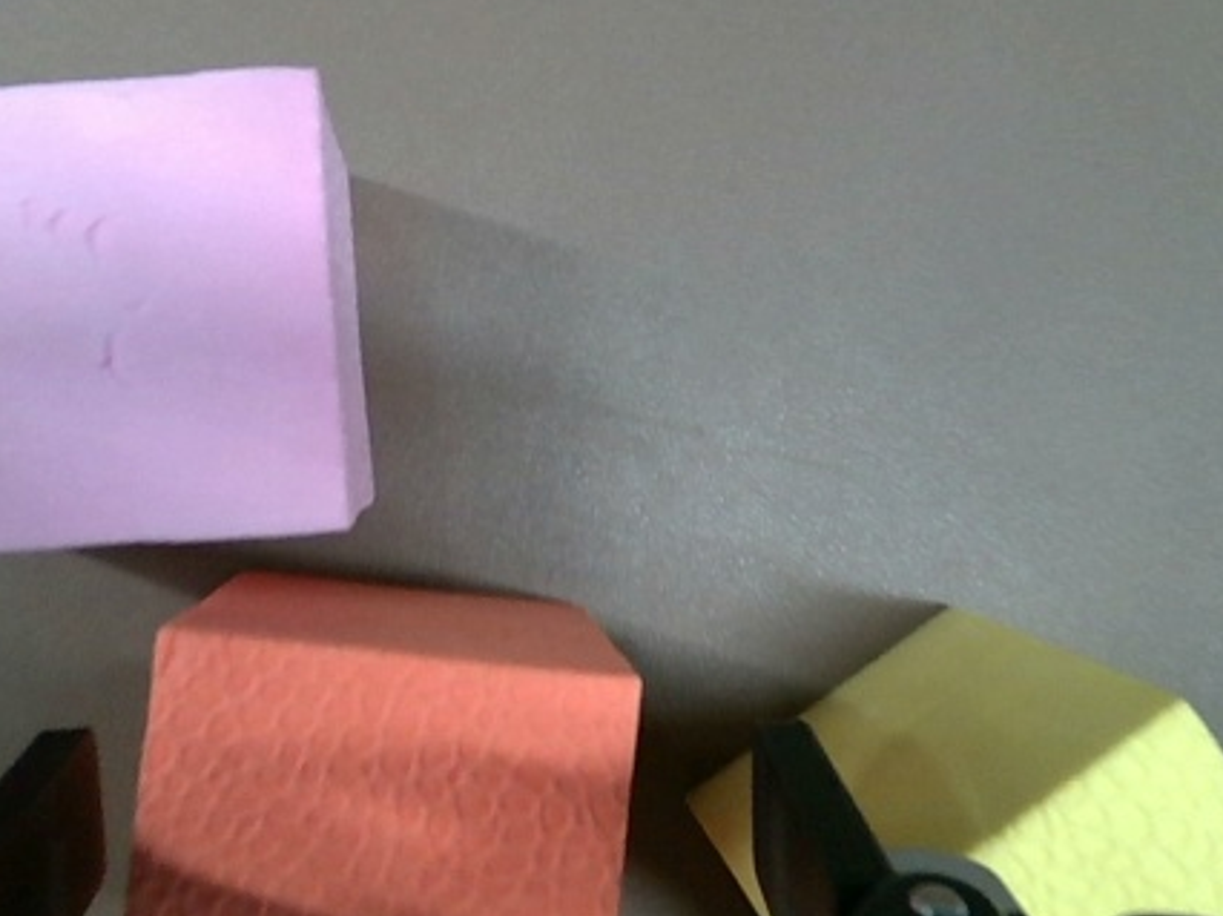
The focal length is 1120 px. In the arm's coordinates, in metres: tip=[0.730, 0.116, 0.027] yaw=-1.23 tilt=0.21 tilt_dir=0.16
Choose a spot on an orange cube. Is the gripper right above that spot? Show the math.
Orange cube: pixel (389, 793)
Going straight down, the gripper lands at: (430, 742)
Gap right in the image ~ -0.004 m
Gap up in the image ~ 0.003 m
Image right, in the arm's axes = (cos(yaw), sin(yaw)) = (cos(-1.23), sin(-1.23)) = (0.334, -0.942)
Image up, in the arm's axes = (-sin(yaw), cos(yaw)) = (0.942, 0.334)
Move = gap right * image right + gap up * image up = -0.004 * (0.334, -0.942) + 0.003 * (0.942, 0.334) = (0.001, 0.005) m
Goal = tip + move = (0.730, 0.116) + (0.001, 0.005) = (0.731, 0.121) m
Length of the move = sqrt(0.001**2 + 0.005**2) = 0.005 m
Lined up (within 0.02 m)? 0.005 < 0.02, so yes
